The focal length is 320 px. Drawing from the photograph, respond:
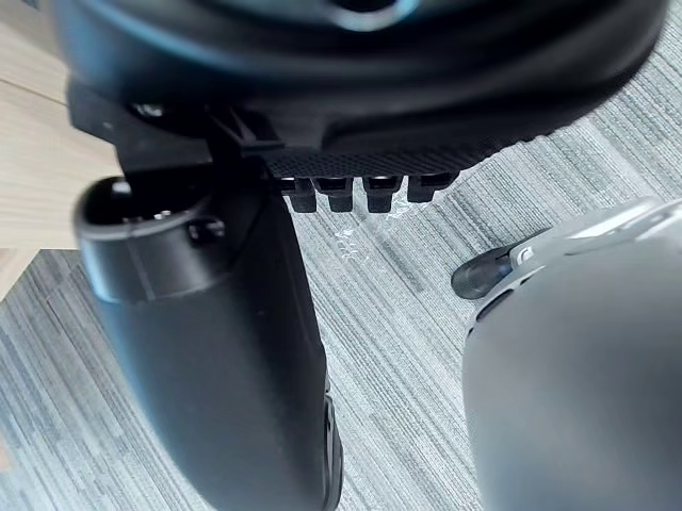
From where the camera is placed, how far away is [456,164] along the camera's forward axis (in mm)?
65

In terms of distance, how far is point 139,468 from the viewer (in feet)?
2.676

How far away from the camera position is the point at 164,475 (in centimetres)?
79.0

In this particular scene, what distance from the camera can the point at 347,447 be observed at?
0.656 m

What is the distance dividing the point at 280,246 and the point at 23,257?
1218mm

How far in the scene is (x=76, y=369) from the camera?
34.30 inches

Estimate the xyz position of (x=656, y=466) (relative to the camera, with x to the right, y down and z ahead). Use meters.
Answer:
(0.115, 0.077, 0.115)

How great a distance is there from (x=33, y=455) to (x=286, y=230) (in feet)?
4.701

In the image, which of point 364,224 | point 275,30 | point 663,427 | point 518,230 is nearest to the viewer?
point 275,30

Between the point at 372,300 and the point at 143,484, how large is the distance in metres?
0.780

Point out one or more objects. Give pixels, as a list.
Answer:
- pale wooden panel (32, 149)

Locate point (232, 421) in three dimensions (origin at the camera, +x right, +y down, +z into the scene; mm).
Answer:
(-20, 28, 56)

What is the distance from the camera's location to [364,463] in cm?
64.8

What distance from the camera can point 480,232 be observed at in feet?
1.855

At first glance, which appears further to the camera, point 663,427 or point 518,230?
point 518,230

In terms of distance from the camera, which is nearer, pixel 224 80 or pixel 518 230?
pixel 224 80

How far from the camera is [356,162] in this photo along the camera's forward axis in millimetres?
61

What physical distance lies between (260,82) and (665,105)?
0.706 metres
